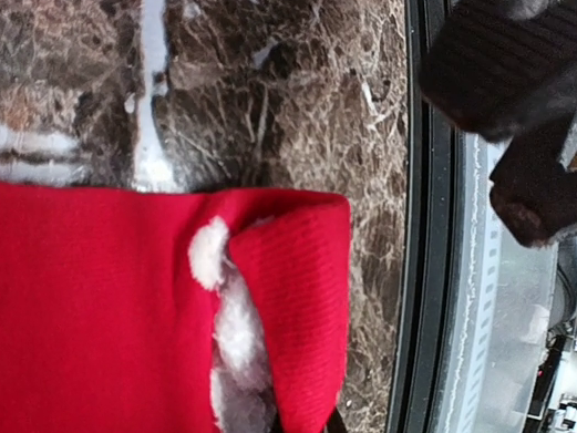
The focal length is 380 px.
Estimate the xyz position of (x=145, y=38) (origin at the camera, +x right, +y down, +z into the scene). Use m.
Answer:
(-0.028, -0.034, 0.064)

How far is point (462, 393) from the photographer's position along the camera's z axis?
19.2 centimetres

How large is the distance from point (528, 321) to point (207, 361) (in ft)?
1.267

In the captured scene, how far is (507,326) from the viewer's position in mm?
260

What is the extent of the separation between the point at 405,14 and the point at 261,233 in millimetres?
117

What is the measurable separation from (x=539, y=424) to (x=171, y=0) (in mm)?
815

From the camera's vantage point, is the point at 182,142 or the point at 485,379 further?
the point at 485,379

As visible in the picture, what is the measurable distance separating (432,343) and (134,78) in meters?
0.159

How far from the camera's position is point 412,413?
0.153 meters

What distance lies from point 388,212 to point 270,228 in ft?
0.225

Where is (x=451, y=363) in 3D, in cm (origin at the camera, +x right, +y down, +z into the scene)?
(8.6, 7.8, 17.8)

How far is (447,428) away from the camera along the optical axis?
0.593 feet

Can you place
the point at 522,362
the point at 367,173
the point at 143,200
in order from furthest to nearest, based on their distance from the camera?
the point at 522,362 → the point at 367,173 → the point at 143,200

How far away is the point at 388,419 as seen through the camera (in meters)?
0.138

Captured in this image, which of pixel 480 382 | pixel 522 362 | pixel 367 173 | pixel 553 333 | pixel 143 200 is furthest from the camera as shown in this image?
pixel 553 333

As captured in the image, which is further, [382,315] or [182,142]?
[382,315]

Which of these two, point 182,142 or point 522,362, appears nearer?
point 182,142

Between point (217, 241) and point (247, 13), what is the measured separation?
5.3 centimetres

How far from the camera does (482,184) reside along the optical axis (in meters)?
0.182

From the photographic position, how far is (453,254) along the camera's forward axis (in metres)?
0.169

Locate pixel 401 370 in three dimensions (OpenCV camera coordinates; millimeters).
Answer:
(45, 62, 140)

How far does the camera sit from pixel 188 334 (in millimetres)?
66

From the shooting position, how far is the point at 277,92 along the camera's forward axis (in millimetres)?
88
